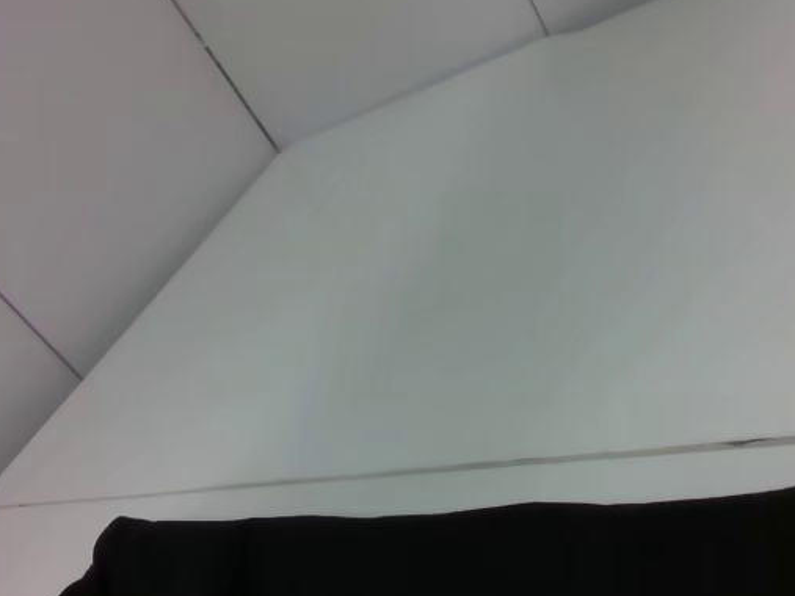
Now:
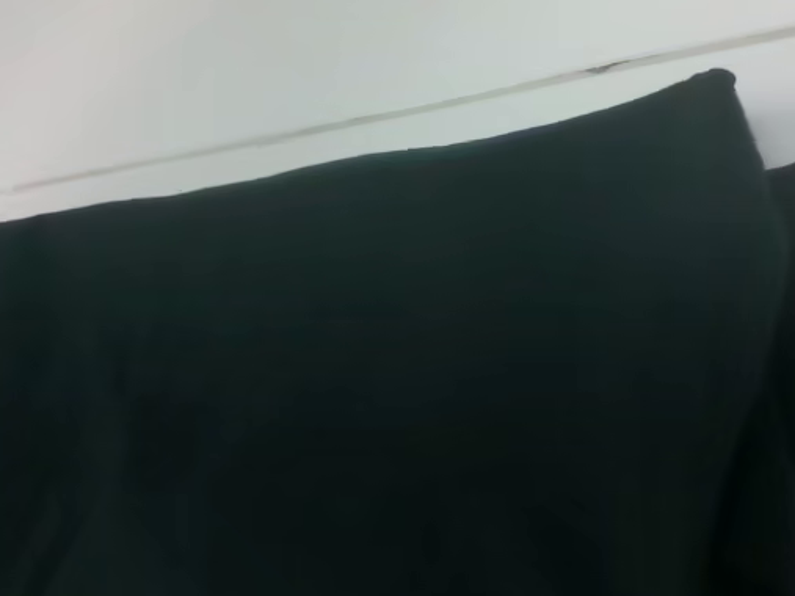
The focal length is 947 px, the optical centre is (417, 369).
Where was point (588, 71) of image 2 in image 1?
[731, 443]
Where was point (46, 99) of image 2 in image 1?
[240, 404]
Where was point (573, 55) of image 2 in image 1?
[715, 425]
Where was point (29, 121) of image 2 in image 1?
[224, 423]
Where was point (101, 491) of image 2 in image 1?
out of view
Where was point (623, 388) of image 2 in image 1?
out of view
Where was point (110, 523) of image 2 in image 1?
out of view
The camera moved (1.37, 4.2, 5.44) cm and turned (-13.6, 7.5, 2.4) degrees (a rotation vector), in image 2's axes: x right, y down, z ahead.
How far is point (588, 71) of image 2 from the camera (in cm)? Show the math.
Match in image 1: (731, 443)
Lens distortion: small
Corrected for the turn = (731, 443) rotated by (13.6, -7.5, -2.4) degrees = (599, 207)
Shift in y = 207 − 71 = 136 px
Pixels from centre = 207 − 369 = -162 px
Depth = (focal length × move down − pixels from centre × move ahead) / shift = (947 × 4.2 − (-162) × 5.44) / 136 = (3977.4 − (-881.28)) / 136 = 4858.68 / 136 = 35.7 cm
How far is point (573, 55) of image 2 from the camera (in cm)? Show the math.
Match in image 1: (715, 425)
Lens distortion: small
Corrected for the turn = (715, 425) rotated by (13.6, -7.5, -2.4) degrees = (584, 190)
Shift in y = 190 − 55 = 135 px
Pixels from centre = 190 − 369 = -179 px
Depth = (focal length × move down − pixels from centre × move ahead) / shift = (947 × 4.2 − (-179) × 5.44) / 135 = (3977.4 − (-973.76)) / 135 = 4951.16 / 135 = 36.7 cm
